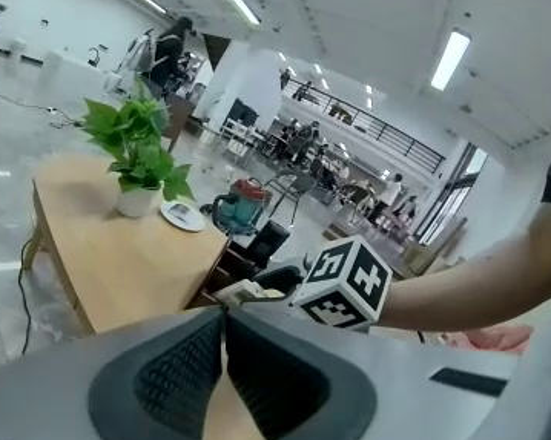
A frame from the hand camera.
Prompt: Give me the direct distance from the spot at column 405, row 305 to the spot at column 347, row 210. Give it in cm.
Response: 466.1 cm

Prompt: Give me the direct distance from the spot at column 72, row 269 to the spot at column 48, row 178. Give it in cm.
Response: 30.2 cm

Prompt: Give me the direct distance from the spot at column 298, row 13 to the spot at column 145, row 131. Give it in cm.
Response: 378.7 cm

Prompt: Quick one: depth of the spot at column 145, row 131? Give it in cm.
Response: 37.4 cm

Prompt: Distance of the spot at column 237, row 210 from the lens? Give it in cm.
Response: 186.9 cm

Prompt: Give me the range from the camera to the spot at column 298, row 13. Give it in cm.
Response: 274.3 cm

